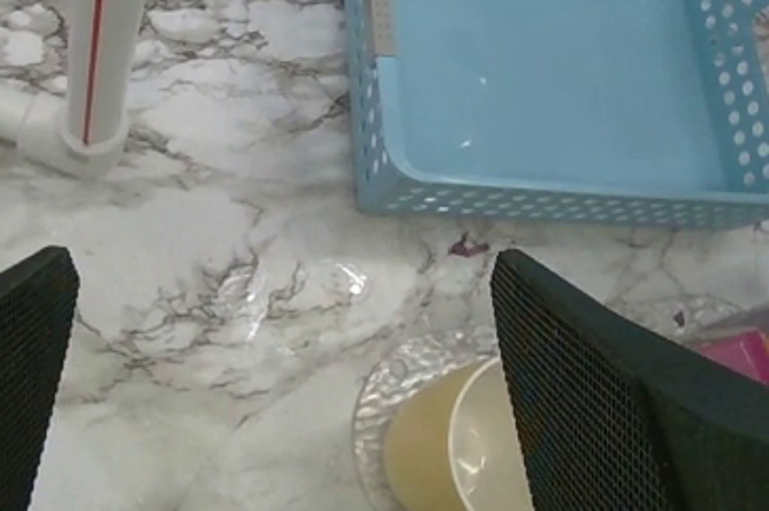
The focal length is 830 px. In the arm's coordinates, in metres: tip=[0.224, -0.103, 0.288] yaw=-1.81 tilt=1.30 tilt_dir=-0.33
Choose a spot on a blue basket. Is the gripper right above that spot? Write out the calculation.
Blue basket: pixel (558, 68)
Where the gripper would land: (131, 426)
Gap right in the picture ≈ 0.256 m
Gap up in the picture ≈ 0.234 m
Picture right, in the arm's axes = (cos(yaw), sin(yaw)) = (cos(-1.81), sin(-1.81)) = (-0.237, -0.972)
Picture up, in the arm's axes = (-sin(yaw), cos(yaw)) = (0.972, -0.237)
Move = gap right × picture right + gap up × picture up = 0.256 × (-0.237, -0.972) + 0.234 × (0.972, -0.237) = (0.167, -0.304) m
Goal = tip + move = (0.224, -0.103) + (0.167, -0.304) = (0.391, -0.407) m
Length of the move = √(0.167² + (-0.304)²) = 0.347 m
Lined up (within 0.02 m)? 0.347 ≥ 0.02, so no
